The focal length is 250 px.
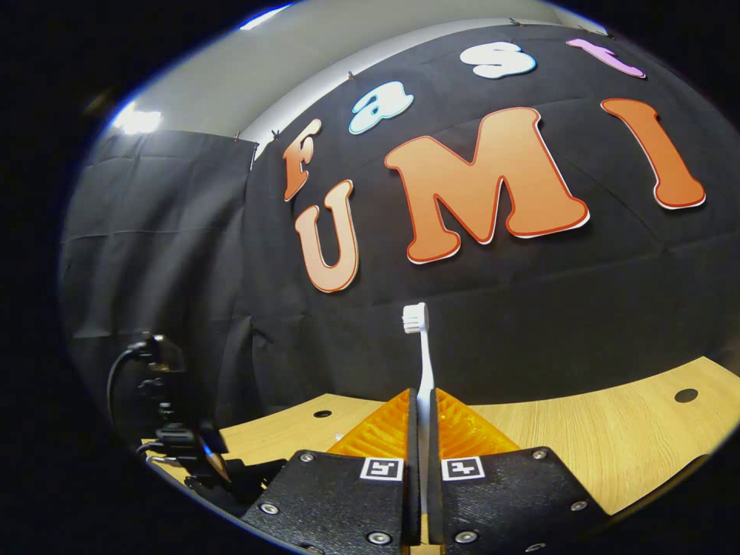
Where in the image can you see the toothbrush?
[426,381]

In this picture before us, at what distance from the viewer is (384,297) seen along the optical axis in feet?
1.834

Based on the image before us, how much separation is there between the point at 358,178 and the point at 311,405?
0.746 m

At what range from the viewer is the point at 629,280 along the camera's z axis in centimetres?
22.4

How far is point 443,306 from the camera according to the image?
0.463 meters

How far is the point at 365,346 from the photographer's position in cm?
62.2

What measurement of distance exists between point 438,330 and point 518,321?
6.45 inches

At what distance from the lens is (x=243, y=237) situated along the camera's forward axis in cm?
93.6

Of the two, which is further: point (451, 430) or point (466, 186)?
point (466, 186)

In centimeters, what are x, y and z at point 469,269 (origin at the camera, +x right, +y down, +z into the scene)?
(17.7, -1.7, 41.5)

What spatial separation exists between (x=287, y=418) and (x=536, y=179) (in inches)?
34.06

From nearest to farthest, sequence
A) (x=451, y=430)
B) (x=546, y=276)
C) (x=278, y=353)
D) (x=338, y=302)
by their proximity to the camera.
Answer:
(x=451, y=430), (x=546, y=276), (x=338, y=302), (x=278, y=353)

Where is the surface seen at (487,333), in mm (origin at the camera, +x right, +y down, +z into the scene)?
(215, 119, 410)

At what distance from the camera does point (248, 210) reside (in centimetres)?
92.7

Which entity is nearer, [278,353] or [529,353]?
[529,353]

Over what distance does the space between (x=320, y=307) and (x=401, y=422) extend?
25.48 inches

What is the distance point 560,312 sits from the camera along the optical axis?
0.316 meters

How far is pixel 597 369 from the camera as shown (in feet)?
0.883
